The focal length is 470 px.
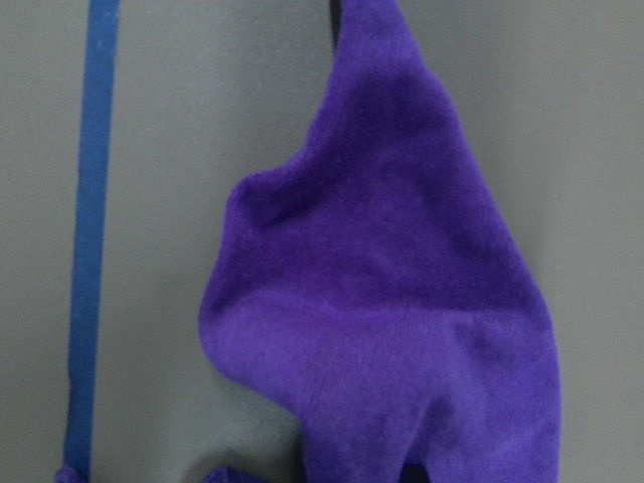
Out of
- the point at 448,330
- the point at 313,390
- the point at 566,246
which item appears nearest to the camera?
the point at 313,390

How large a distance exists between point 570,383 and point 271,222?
0.452 ft

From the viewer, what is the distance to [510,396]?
162 mm

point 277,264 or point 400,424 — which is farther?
point 277,264

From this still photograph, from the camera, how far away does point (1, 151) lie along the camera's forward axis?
0.158m

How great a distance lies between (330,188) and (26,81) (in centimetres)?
10.9

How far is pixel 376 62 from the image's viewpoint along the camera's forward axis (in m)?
0.151

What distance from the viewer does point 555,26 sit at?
17.2 centimetres

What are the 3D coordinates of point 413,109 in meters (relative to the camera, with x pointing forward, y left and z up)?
(0.157, -0.030, 0.044)

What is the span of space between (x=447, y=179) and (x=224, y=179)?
7.8 centimetres

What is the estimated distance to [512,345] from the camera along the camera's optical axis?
0.535ft

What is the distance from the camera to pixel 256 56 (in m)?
0.163

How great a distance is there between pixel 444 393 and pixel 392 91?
9.8 cm

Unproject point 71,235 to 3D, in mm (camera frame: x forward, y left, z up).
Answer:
(163, 88, 1)

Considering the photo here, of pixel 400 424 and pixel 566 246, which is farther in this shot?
pixel 566 246

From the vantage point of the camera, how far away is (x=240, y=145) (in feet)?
0.543

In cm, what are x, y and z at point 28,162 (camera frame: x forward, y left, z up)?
(15.9, 10.1, 2.7)

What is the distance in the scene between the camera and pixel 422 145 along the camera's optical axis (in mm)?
161

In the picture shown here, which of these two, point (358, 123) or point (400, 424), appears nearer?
point (400, 424)

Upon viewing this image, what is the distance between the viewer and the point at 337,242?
166mm

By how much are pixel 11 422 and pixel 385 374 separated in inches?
5.47

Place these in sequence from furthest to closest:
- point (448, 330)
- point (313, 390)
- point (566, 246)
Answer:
point (566, 246), point (448, 330), point (313, 390)
